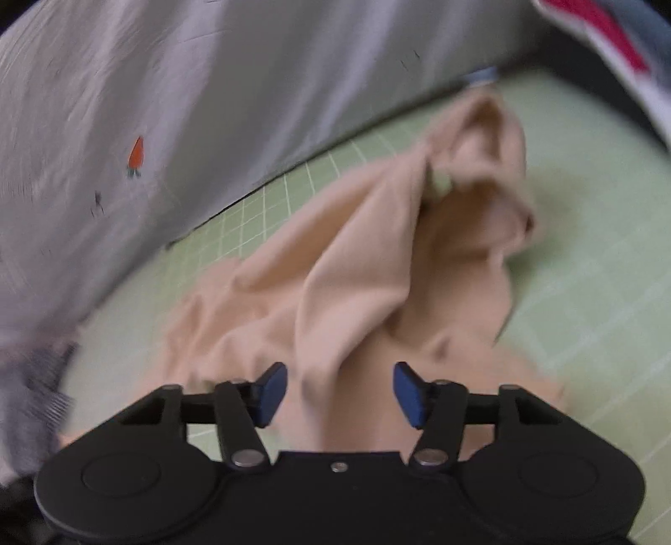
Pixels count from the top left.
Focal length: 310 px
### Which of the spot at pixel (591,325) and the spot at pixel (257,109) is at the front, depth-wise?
spot at pixel (591,325)

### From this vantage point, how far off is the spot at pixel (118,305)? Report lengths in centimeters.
49.4

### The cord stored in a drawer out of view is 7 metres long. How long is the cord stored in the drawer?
7 metres

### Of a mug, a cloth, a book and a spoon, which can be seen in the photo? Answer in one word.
Cloth

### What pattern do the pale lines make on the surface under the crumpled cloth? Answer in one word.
Grid

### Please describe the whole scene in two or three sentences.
A crumpled peach-coloured cloth lies on a light green surface marked with pale lines. Behind it is a grey-white fabric with a small carrot-like orange print, and part of something red, white and blue shows at the top right. A black gripper with two blue-tipped fingers is at the bottom.

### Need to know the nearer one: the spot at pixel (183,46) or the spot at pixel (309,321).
spot at pixel (309,321)

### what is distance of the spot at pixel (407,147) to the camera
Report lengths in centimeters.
36.5

